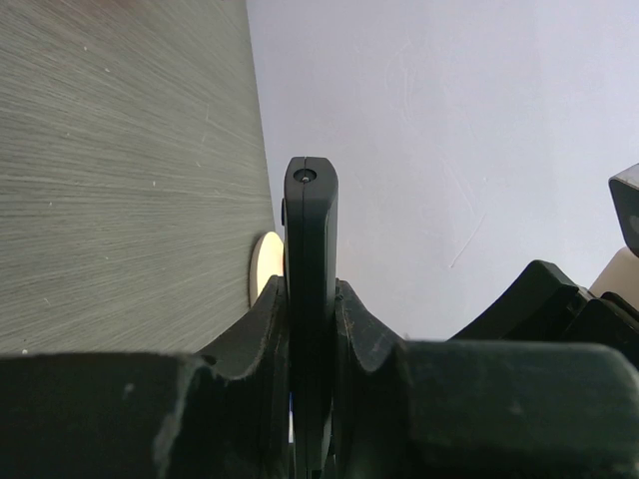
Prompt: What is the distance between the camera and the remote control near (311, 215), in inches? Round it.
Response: 3

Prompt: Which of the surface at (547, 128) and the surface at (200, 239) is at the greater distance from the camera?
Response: surface at (547, 128)

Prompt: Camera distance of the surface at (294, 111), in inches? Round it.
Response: 28

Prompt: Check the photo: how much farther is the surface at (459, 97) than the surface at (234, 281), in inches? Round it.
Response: 8

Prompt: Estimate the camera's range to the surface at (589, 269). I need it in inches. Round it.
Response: 27

